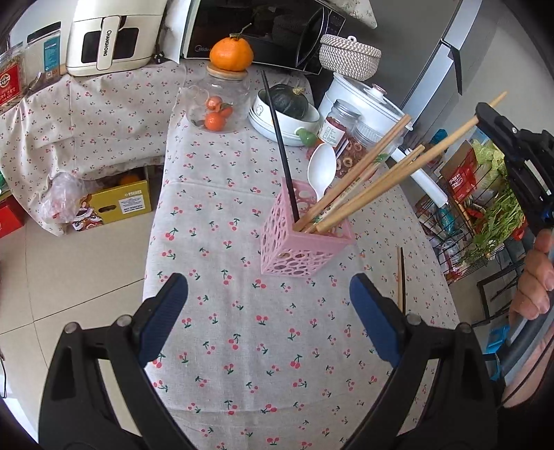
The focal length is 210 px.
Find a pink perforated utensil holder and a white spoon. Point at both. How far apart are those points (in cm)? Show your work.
Pink perforated utensil holder: pixel (293, 253), depth ≈ 22.0 cm
White spoon: pixel (322, 168), depth ≈ 22.4 cm
Difference across the image ≈ 9.8 cm
Depth difference = 22.4 - 22.0 = 0.4 cm
Straight-line distance = √(difference across the image² + depth difference²) = √(9.8² + 0.4²) = 9.8 cm
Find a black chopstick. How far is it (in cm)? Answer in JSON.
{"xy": [287, 174], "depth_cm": 22.1}
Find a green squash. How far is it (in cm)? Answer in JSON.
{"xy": [289, 100], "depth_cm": 38.9}
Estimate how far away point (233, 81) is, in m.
0.34
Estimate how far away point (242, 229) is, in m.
0.29
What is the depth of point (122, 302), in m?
0.41
